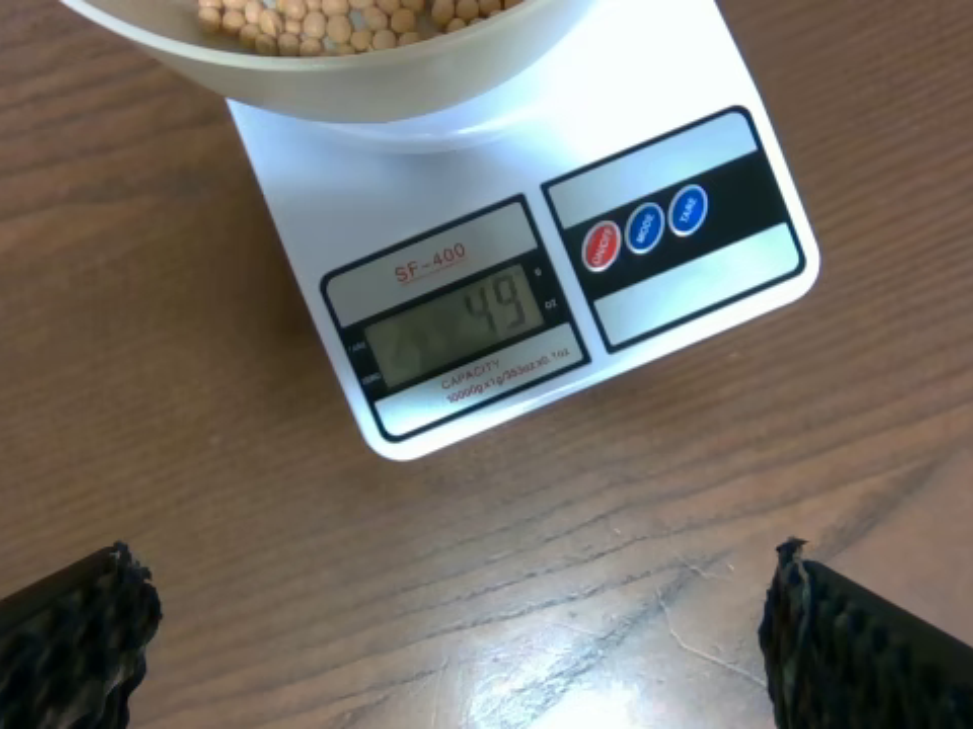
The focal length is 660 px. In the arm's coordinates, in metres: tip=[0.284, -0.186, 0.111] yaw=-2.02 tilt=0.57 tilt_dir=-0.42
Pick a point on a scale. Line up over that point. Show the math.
Scale: pixel (542, 231)
Where the gripper would land: (466, 509)
Error right in the image ≈ 0.022 m
Error up in the image ≈ 0.085 m
Image right, in the arm's axes = (cos(yaw), sin(yaw)) = (cos(-2.02), sin(-2.02)) = (-0.434, -0.901)
Image up, in the arm's axes = (-sin(yaw), cos(yaw)) = (0.901, -0.434)
Move = error right * image right + error up * image up = 0.022 * (-0.434, -0.901) + 0.085 * (0.901, -0.434) = (0.067, -0.057) m
Target = tip + move = (0.284, -0.186) + (0.067, -0.057) = (0.351, -0.243) m
Length of the move = sqrt(0.067^2 + (-0.057)^2) = 0.088 m
Lined up to begin with (within 0.02 m)? 0.088 >= 0.02, so no
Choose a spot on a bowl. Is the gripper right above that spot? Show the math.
Bowl: pixel (392, 84)
Where the gripper would land: (466, 509)
Error right in the image ≈ -0.014 m
Error up in the image ≈ 0.092 m
Image right, in the arm's axes = (cos(yaw), sin(yaw)) = (cos(-2.02), sin(-2.02)) = (-0.434, -0.901)
Image up, in the arm's axes = (-sin(yaw), cos(yaw)) = (0.901, -0.434)
Move = error right * image right + error up * image up = -0.014 * (-0.434, -0.901) + 0.092 * (0.901, -0.434) = (0.089, -0.027) m
Target = tip + move = (0.284, -0.186) + (0.089, -0.027) = (0.373, -0.213) m
Length of the move = sqrt(0.089^2 + (-0.027)^2) = 0.093 m
Lined up (within 0.02 m)? 0.093 >= 0.02, so no
